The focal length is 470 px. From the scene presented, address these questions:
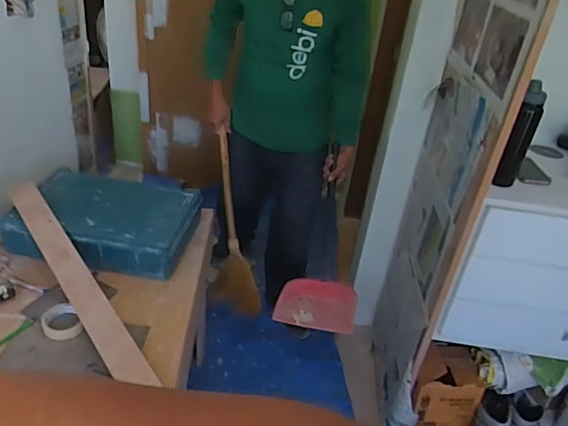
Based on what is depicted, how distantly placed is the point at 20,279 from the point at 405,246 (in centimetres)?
118.6

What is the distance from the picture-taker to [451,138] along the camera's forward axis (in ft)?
4.35

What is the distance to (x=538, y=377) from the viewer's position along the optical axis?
1.43 metres

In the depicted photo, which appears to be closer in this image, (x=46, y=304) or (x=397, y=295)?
(x=46, y=304)

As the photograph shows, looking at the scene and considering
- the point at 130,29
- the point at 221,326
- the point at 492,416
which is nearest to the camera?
the point at 492,416

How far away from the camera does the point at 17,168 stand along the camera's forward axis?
1453 mm

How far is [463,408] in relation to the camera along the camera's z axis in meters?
1.46

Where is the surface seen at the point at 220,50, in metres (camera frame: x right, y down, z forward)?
(-0.231, -0.588, 1.706)

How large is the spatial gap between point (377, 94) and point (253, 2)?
1240 mm

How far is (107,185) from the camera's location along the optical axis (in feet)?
4.79

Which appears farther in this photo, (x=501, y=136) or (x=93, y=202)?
(x=93, y=202)

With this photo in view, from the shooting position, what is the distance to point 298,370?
1823 mm

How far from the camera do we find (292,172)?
1.78m

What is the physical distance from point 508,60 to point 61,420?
1075 millimetres

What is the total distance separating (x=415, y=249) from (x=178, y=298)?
0.77 meters

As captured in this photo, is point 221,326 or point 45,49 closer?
point 45,49

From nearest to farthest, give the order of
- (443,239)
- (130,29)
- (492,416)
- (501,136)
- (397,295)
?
(501,136), (443,239), (492,416), (397,295), (130,29)

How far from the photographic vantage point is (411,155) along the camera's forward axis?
5.415ft

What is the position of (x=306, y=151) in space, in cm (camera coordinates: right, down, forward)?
(8.3, -22.2, 170.7)

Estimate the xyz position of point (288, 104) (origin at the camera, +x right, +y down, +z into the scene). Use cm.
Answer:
(1.5, -37.8, 164.1)

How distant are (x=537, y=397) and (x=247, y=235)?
1342 millimetres

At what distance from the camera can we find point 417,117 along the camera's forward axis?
1.58 metres

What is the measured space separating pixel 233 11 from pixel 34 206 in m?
0.92
